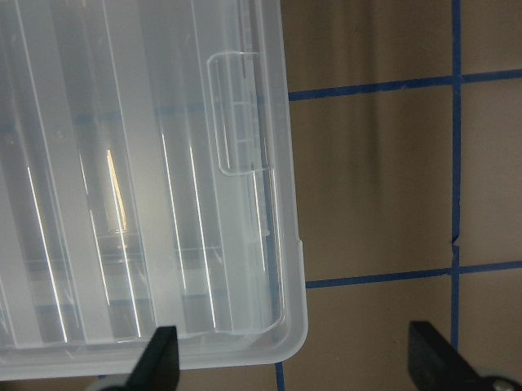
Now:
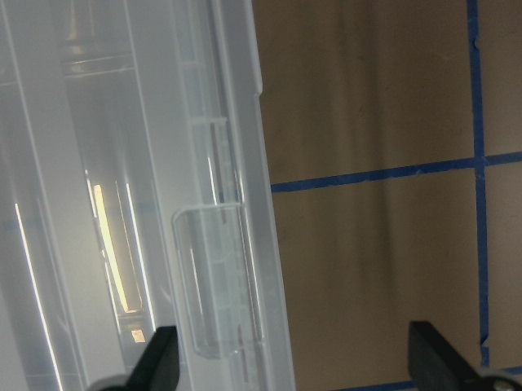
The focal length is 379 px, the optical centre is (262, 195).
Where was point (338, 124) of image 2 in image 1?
[337, 41]
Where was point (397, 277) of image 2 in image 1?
[382, 180]
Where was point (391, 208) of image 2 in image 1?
[380, 118]
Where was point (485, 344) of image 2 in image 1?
[456, 243]
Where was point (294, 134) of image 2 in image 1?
[299, 49]
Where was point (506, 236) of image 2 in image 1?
[477, 147]
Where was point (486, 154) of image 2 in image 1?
[462, 73]
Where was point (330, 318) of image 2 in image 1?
[324, 215]
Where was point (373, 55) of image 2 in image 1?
out of view
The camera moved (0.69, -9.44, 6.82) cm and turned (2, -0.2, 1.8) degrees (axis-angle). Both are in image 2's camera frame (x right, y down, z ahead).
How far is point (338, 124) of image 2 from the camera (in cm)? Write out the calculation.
In image 1: (337, 41)
Lens distortion: small
Corrected for the turn = (337, 41) rotated by (-2, 0.2, -1.8) degrees = (333, 54)
Shift in y = 54 - 124 = -70 px
Pixels from centre = 54 - 195 = -141 px
Depth = (focal length * move down - pixels from centre * move ahead) / shift = (379 * (-9.44) - (-141) * 6.82) / (-70) = (-3577.76 - (-961.62)) / (-70) = -2616.14 / (-70) = 37.4 cm
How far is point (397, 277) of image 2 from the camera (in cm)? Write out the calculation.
In image 1: (382, 180)
Lens distortion: small
Corrected for the turn = (382, 180) rotated by (-2, 0.2, -1.8) degrees = (383, 189)
Shift in y = 189 - 277 = -88 px
Pixels from centre = 189 - 195 = -6 px
Depth = (focal length * move down - pixels from centre * move ahead) / shift = (379 * (-9.44) - (-6) * 6.82) / (-88) = (-3577.76 - (-40.92)) / (-88) = -3536.84 / (-88) = 40.2 cm
